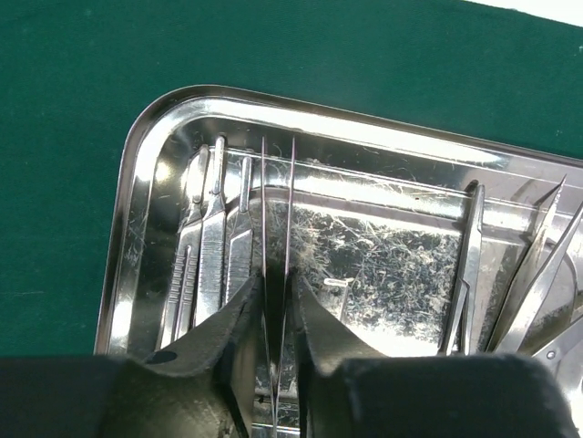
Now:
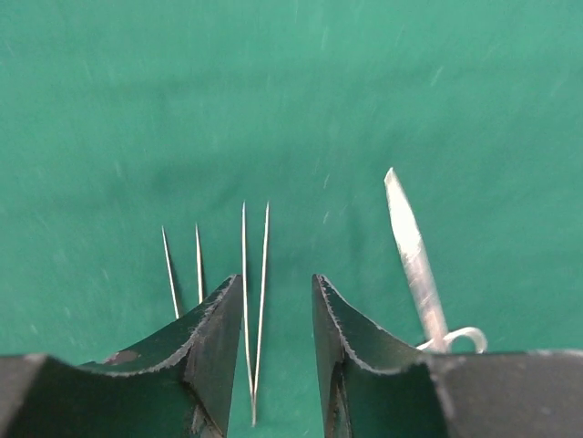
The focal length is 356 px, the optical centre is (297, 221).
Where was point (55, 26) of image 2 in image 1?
out of view
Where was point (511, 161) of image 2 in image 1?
out of view
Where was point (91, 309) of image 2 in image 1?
out of view
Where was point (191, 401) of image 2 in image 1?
on the gripper
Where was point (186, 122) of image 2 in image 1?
out of view
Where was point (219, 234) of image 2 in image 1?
out of view
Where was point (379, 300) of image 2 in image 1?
out of view
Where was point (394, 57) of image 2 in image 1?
out of view
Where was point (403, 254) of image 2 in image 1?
out of view
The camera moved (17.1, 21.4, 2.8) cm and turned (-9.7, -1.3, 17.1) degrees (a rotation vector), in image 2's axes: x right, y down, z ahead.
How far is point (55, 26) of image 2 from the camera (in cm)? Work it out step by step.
In image 1: out of view, so can't triangulate
Depth ≈ 16.1 cm
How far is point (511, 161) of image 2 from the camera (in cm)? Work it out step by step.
In image 1: out of view, so can't triangulate
Depth ≈ 19.7 cm
